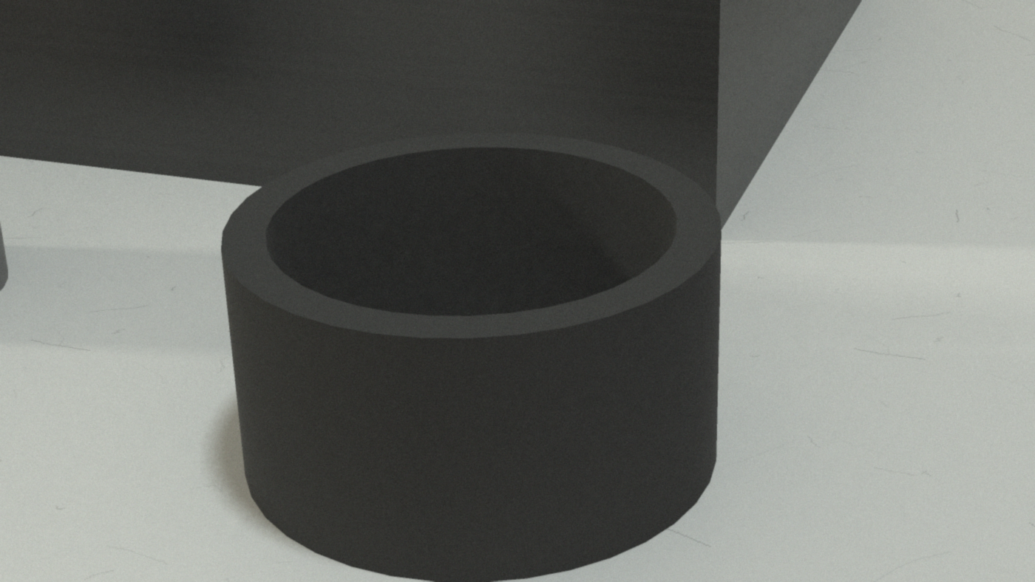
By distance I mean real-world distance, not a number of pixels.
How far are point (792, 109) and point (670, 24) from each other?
4.03 inches

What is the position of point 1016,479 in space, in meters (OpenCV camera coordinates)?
(0.094, 0.035, 0.353)

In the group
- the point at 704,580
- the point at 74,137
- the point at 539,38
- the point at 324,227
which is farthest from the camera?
the point at 74,137

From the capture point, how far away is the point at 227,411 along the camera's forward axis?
384 mm

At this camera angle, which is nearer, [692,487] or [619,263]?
[692,487]

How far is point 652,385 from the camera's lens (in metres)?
0.324

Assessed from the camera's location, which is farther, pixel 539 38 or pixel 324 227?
pixel 539 38

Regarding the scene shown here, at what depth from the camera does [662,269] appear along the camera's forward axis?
328 millimetres

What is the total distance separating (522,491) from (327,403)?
1.43 inches

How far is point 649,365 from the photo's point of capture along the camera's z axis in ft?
1.056

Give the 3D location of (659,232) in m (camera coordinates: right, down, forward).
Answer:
(0.027, -0.011, 0.363)

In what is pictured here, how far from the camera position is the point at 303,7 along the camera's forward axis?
46.4 cm

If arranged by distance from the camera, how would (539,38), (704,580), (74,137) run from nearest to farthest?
(704,580) → (539,38) → (74,137)

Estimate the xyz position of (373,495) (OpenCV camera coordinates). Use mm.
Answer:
(-25, 35, 323)

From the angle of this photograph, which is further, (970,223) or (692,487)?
(970,223)

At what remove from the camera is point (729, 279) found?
1.421 ft

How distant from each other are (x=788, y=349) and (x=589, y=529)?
91 mm

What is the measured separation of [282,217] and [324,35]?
0.385ft

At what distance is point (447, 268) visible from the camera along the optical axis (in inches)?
15.47

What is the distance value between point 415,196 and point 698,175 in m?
0.090

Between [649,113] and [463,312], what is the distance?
0.078 m

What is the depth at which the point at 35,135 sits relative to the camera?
508 mm

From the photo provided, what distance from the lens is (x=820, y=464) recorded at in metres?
0.359
